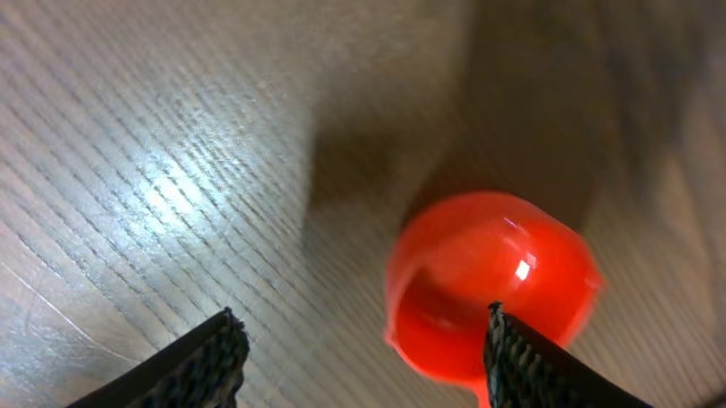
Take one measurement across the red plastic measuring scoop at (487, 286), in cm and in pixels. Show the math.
Physical span ≈ 6.6 cm
Edges: (429, 377), (538, 208)
Span in the image = √((538 − 429)² + (377 − 208)²) = 201 px
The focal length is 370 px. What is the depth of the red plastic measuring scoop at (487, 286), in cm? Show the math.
Depth = focal length × physical span / span in the image = 370 × 6.6 / 201 = 12.1 cm
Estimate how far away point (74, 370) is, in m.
0.139
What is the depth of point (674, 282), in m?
0.151
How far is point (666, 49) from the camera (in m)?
0.123
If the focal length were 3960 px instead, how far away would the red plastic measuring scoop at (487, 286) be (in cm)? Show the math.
Depth = focal length × physical span / span in the image = 3960 × 6.6 / 201 = 130.0 cm
